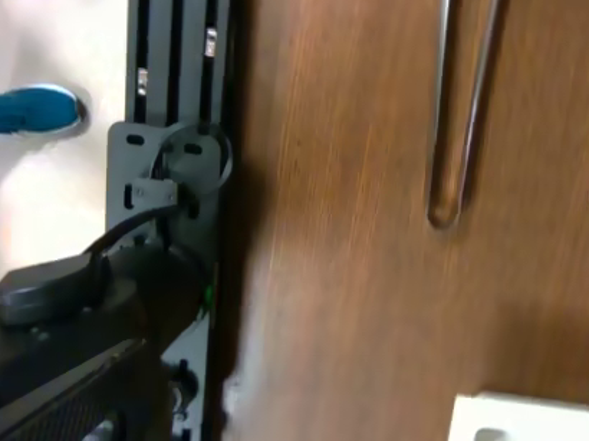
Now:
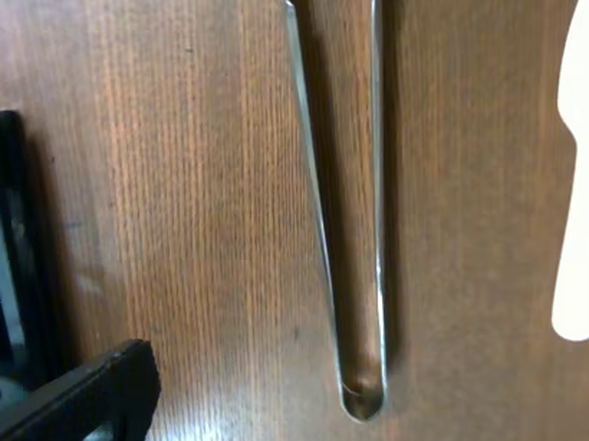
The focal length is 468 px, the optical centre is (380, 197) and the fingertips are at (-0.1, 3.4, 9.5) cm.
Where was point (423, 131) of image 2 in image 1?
[522, 22]
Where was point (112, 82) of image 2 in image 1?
out of view
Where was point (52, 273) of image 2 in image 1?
[240, 83]
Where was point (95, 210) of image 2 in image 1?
[279, 44]
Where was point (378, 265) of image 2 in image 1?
[471, 121]
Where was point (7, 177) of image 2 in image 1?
[235, 5]
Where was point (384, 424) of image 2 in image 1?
[447, 250]
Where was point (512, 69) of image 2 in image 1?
out of view
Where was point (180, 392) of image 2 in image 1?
[305, 194]
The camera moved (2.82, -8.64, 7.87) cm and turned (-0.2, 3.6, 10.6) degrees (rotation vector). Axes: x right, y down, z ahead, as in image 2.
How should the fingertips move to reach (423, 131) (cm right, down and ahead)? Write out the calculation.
Match in image 1: (522, 22)
Lens distortion: small
Without the rotation = (522, 22) rotated by (0.2, -3.6, -10.6) degrees = (457, 3)
Parallax in y = 3 - 131 = -128 px
Pixels from centre = 3 - 197 = -194 px
Depth = (focal length * move down - pixels from centre * move ahead) / parallax = (468 * (-8.64) - (-194) * 7.87) / (-128) = (-4043.52 - (-1526.78)) / (-128) = -2516.74 / (-128) = 19.7 cm
Right of the camera = (x - centre x) * depth / focal length = (423 - 380) * 19.7 / 468 = 1.8 cm
Down from the camera = (y - centre y) * depth / focal length = (131 - 197) * 19.7 / 468 = -2.8 cm
From the fingertips = (right, down, depth) - fingertips = (1.8, -2.8, 19.7) - (-0.1, 3.4, 9.5) = (1.9, -6.2, 10.2) cm
If I closed now, would that point be between the fingertips? no
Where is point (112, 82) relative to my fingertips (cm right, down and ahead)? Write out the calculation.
Match in image 1: out of view, so can't triangulate
Estimated depth ≈ 19.1 cm
Right of the camera = (x - centre x) * depth / focal length = (112 - 380) * 19.1 / 468 = -10.9 cm
Down from the camera = (y - centre y) * depth / focal length = (82 - 197) * 19.1 / 468 = -4.7 cm
From the fingertips = (right, down, depth) - fingertips = (-10.9, -4.7, 19.1) - (-0.1, 3.4, 9.5) = (-10.8, -8.1, 9.6) cm
If I closed now, would that point be between the fingertips? no
